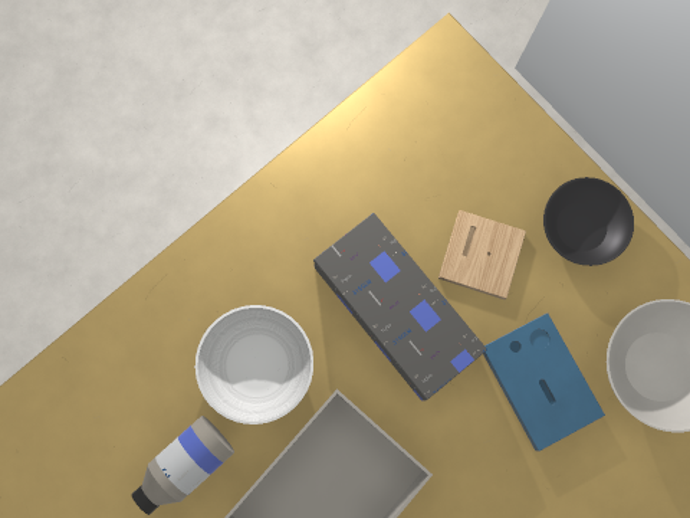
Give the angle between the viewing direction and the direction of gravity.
Approx. 11°

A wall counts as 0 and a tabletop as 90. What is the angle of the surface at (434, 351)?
Approx. 90°

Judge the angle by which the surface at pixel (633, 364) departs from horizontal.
Approx. 1°

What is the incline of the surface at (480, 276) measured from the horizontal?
Approx. 0°

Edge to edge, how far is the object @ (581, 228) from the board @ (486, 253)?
Approx. 21 mm

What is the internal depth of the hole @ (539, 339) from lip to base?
Approx. 3 mm

